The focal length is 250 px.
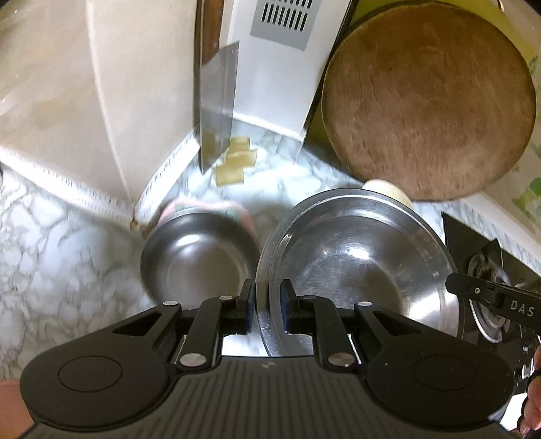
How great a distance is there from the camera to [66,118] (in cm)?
16.1

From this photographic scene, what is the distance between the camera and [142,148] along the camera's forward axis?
0.749 ft

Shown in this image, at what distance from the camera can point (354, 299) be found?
196 mm

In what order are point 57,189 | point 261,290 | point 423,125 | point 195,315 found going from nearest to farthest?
point 195,315, point 261,290, point 57,189, point 423,125

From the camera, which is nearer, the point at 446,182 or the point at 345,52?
the point at 345,52

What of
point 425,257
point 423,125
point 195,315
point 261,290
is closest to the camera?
point 195,315

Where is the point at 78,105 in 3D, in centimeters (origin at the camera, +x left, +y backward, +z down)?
(15.4, -14.7, -9.7)

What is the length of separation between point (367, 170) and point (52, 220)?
53.5 centimetres

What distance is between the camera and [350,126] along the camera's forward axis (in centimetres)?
35.8

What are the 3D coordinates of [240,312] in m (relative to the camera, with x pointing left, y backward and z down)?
(0.011, -0.097, 0.035)

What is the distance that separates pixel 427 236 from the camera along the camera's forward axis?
0.637 ft

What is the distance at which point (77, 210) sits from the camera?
12.18 inches

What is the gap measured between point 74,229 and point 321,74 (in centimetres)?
42.0

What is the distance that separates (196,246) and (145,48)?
0.711 feet

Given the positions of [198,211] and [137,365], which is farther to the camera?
[198,211]

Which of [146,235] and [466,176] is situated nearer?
[146,235]

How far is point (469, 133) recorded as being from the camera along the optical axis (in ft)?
0.943

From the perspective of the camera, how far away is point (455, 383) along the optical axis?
0.041 metres

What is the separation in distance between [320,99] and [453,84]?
20.9cm

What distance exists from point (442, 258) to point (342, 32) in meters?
0.295

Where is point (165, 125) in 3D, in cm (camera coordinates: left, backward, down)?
(11.6, -25.7, -11.4)

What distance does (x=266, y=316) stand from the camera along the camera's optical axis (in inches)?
5.49

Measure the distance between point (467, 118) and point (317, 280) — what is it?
0.341 m
